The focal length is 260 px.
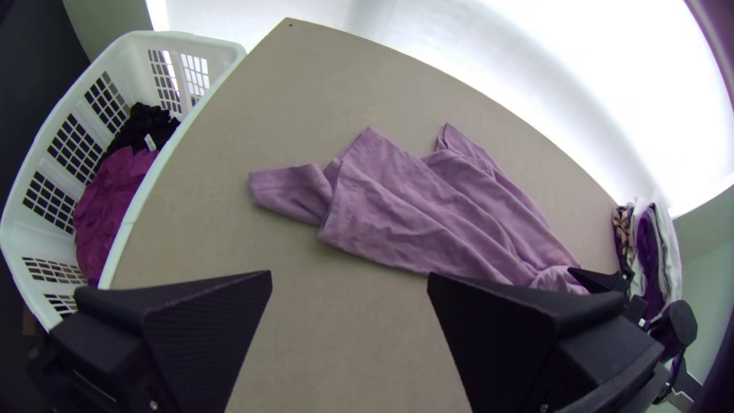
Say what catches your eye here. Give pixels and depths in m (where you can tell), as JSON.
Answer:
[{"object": "small white tag", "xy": [150, 143], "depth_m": 0.492}, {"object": "maroon garment", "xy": [115, 199]}]

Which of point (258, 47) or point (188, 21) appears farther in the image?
point (188, 21)

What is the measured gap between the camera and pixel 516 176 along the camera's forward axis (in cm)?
37.0

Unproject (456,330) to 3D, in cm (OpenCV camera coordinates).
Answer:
(3.9, 4.3, 8.2)

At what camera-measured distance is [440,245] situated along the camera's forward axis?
28.0cm

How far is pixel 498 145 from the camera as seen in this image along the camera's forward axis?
1.257ft

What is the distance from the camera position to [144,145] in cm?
48.6

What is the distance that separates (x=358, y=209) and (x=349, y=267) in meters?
0.062

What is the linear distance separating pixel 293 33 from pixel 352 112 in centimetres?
20.6

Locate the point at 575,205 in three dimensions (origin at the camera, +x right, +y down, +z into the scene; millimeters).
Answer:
(470, -13, 396)

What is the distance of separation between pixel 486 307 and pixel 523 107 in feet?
2.001

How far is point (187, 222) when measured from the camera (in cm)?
25.0

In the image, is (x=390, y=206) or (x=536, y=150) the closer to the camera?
(x=390, y=206)

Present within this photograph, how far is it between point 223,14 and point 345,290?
2.082 feet

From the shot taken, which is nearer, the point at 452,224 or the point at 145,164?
the point at 452,224

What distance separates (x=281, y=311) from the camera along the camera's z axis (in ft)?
0.798

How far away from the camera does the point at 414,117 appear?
358 mm

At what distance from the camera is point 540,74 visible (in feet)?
1.262
